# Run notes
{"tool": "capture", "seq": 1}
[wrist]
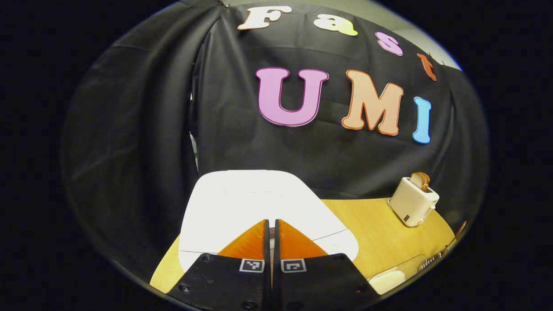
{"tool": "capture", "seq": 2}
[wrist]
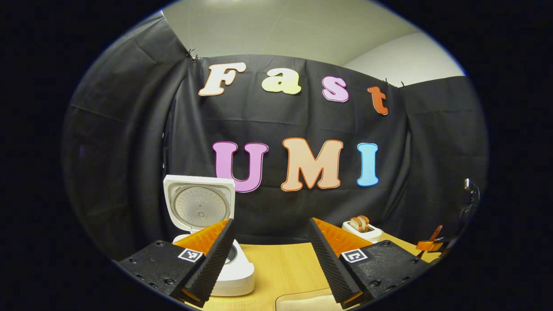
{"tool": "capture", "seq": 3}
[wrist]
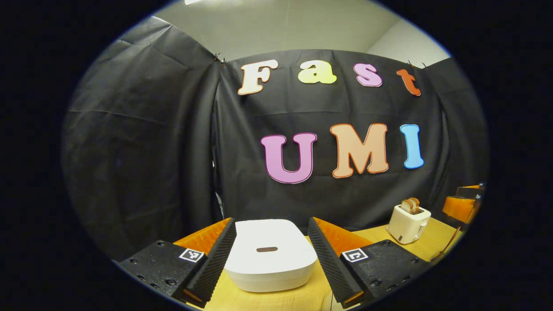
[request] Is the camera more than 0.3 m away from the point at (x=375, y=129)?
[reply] Yes.
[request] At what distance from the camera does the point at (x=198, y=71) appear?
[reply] ~0.657 m.
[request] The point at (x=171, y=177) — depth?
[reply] ~0.500 m.
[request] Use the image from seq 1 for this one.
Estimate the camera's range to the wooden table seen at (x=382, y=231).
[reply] ~0.369 m.
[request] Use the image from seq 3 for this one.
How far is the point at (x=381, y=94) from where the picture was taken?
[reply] ~0.671 m.
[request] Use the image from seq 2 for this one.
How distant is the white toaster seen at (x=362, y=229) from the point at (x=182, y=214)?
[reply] ~0.742 m.
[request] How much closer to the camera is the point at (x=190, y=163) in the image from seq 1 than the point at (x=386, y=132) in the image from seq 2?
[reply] 0.189 m.
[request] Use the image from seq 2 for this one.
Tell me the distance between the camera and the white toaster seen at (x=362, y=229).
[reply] ~0.489 m.
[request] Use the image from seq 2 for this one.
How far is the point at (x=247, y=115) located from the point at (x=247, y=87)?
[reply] ~0.227 m.
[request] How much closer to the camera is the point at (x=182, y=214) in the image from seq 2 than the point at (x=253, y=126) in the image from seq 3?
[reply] 0.475 m.
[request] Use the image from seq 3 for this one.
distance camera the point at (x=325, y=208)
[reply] ~0.758 m.
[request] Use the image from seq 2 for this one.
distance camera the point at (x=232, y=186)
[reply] ~0.444 m.
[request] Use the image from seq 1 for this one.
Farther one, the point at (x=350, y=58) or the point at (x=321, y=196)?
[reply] The point at (x=321, y=196).
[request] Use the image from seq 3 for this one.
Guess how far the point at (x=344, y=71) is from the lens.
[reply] ~0.729 m.
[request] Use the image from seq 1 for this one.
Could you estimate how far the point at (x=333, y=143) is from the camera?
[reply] ~0.651 m.
